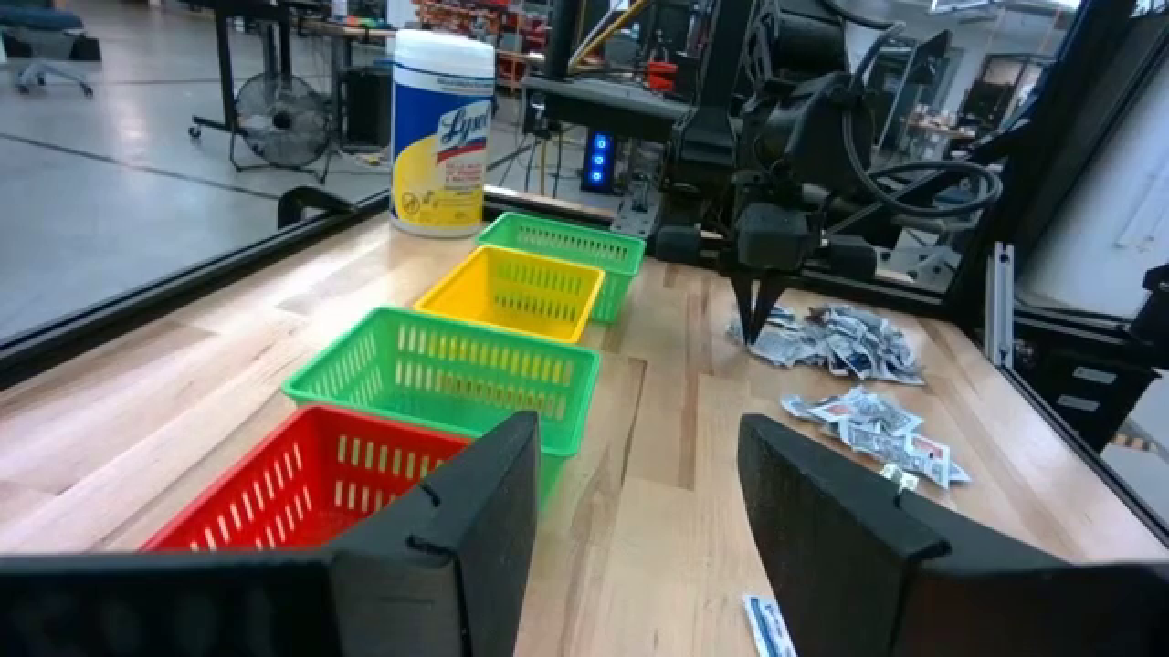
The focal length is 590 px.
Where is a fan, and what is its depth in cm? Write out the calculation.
Location: (282, 110)
Opposite edges: (238, 120), (329, 120)
Size in pixels = 329 − 238 = 91 px
Physical size ≈ 50.9 cm
Distance from the camera = focal length × physical size ÷ size in pixels = 590 × 50.9 ÷ 91 = 330.0 cm
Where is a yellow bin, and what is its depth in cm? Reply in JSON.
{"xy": [514, 291], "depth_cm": 49.0}
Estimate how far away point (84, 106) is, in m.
3.565
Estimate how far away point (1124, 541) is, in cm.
34.1
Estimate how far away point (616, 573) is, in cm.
26.7
